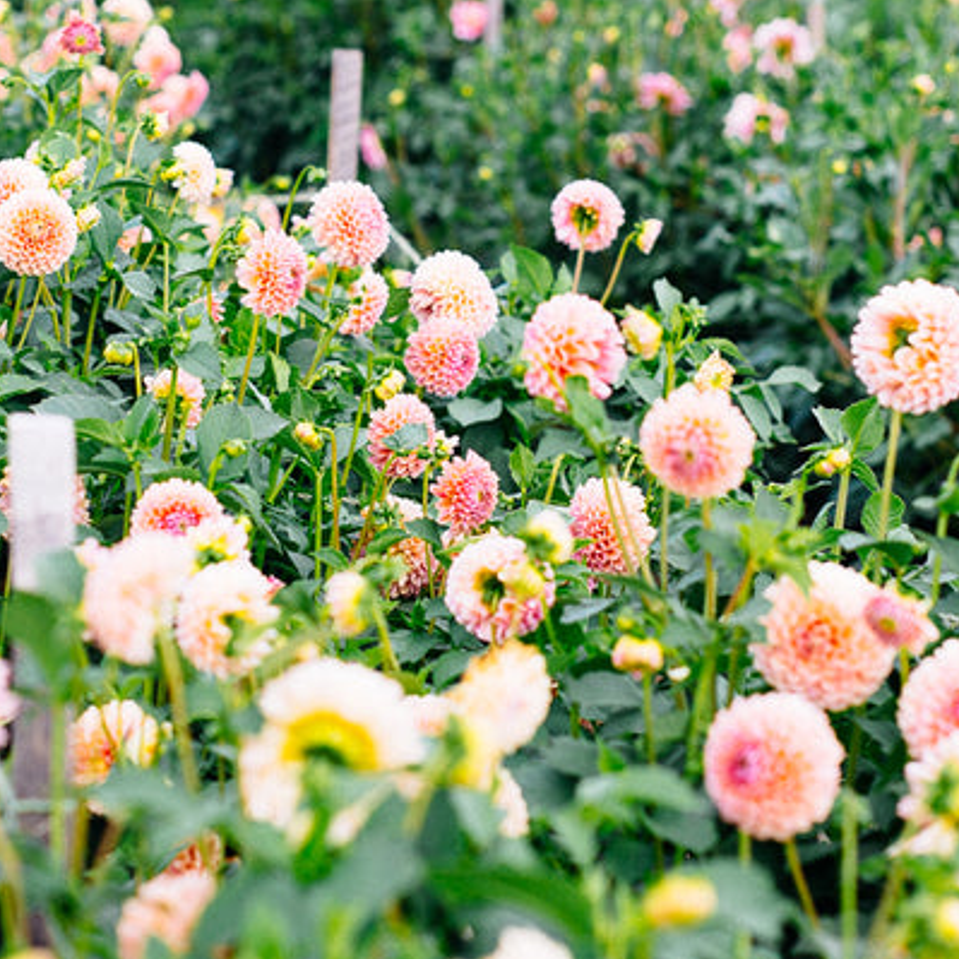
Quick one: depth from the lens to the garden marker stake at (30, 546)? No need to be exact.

1.2 m

